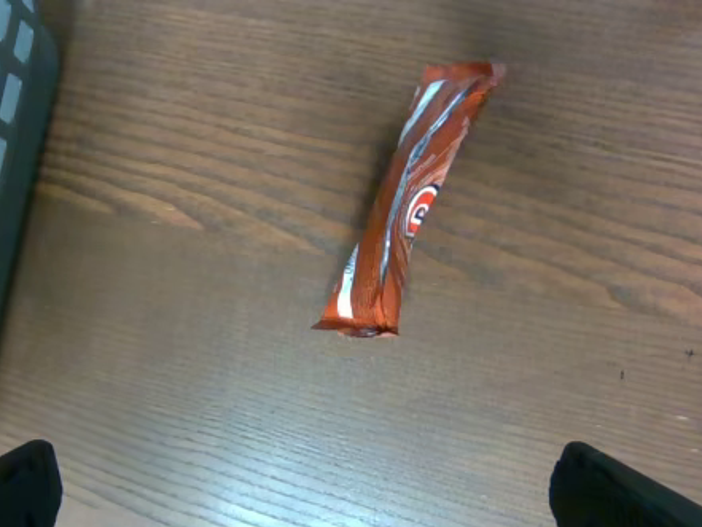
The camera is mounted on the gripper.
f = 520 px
Q: The orange-brown bar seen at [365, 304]: left or right of the hand?
A: Right, no doubt.
Q: So how far away from us is the orange-brown bar in this picture?
A: 10.5 inches from the camera.
